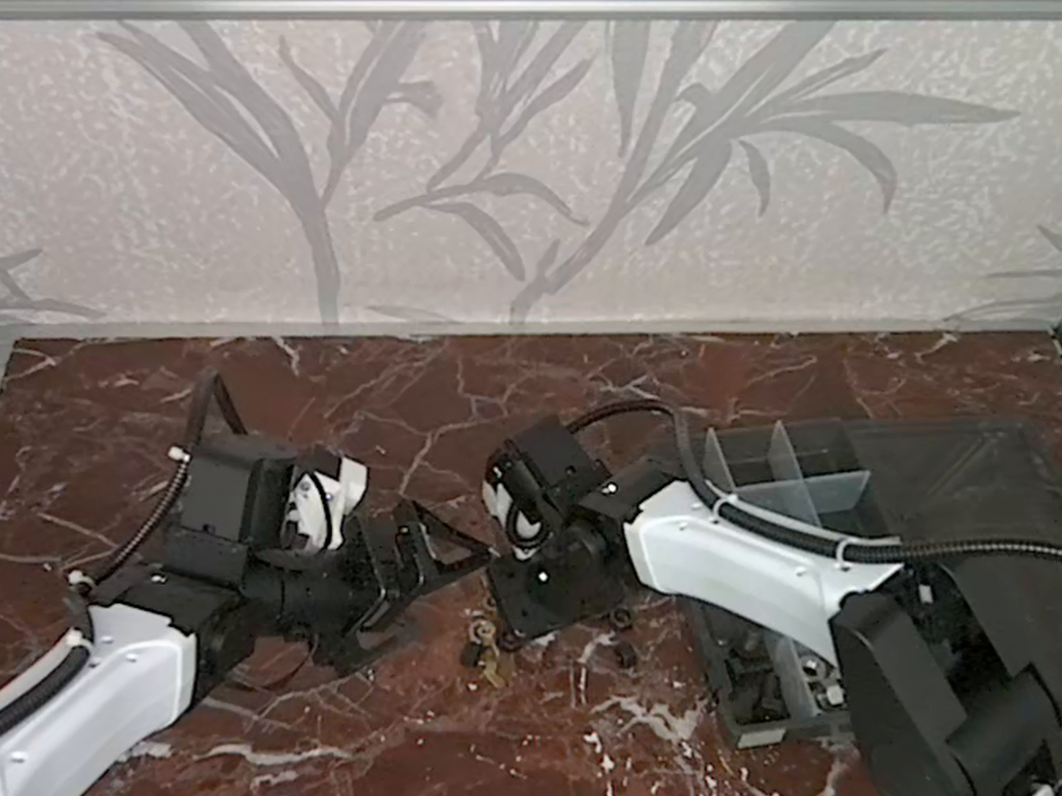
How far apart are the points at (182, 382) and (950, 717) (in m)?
0.851
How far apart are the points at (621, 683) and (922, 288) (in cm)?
58.2
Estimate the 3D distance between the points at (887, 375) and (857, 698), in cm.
70.2
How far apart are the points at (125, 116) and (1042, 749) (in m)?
0.904
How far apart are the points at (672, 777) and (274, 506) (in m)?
0.418
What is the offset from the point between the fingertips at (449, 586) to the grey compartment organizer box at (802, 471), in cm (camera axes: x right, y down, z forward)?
31.5, -7.8, 20.3
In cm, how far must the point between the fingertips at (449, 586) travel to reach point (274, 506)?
18.2
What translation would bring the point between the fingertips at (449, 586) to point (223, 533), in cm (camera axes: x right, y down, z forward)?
-13.1, -5.3, -16.0
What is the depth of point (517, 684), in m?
0.985
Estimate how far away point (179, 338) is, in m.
1.244
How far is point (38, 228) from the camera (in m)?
1.174
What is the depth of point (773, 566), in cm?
64.2
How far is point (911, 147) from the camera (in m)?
1.120
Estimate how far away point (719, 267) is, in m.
1.237
